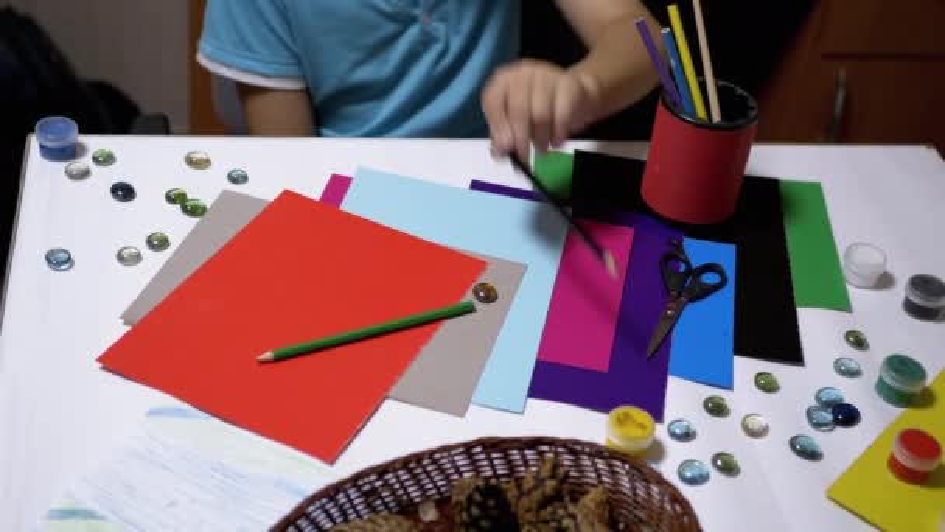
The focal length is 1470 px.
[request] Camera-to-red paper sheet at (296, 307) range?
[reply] Somewhere near 1.169m.
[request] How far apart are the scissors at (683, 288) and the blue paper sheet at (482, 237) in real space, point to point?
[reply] ~0.177m
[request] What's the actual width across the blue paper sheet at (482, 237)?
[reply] Something like 0.213m.
